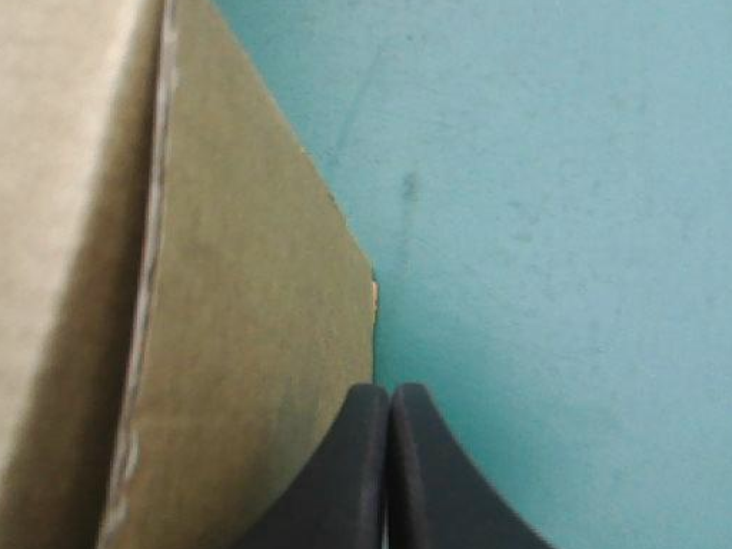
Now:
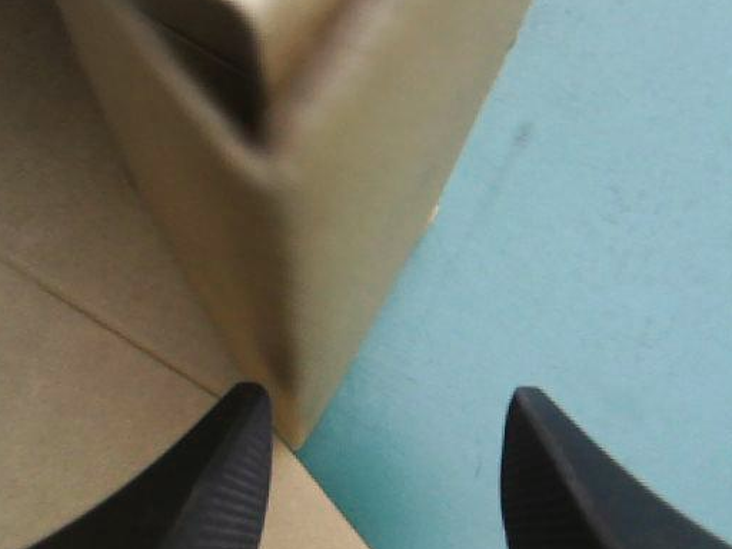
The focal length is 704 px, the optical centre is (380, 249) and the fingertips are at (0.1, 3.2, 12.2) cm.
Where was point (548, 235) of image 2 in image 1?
[467, 279]
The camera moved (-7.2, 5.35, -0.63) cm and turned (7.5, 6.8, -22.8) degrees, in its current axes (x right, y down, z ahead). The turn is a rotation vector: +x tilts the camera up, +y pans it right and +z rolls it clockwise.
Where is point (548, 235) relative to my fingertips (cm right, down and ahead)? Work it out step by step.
Same point in image 1: (467, 279)
Lens distortion: small
Without the rotation = (467, 279) rotated by (-7.5, -6.8, 22.8) degrees = (349, 385)
Disparity in x = 349 - 548 = -199 px
Pixels from centre = 349 - 380 = -31 px
Depth = (focal length * move right - pixels from centre * move ahead) / disparity = (704 * (-7.2) - (-31) * (-0.63)) / (-199) = (-5068.8 - 19.53) / (-199) = -5088.33 / (-199) = 25.6 cm
Right of the camera = (x - centre x) * depth / focal length = (548 - 380) * 25.6 / 704 = 6.1 cm
Down from the camera = (y - centre y) * depth / focal length = (235 - 249) * 25.6 / 704 = -0.5 cm
From the fingertips = (right, down, depth) - fingertips = (6.1, -0.5, 25.6) - (0.1, 3.2, 12.2) = (6.0, -3.7, 13.4) cm
Between the fingers? no
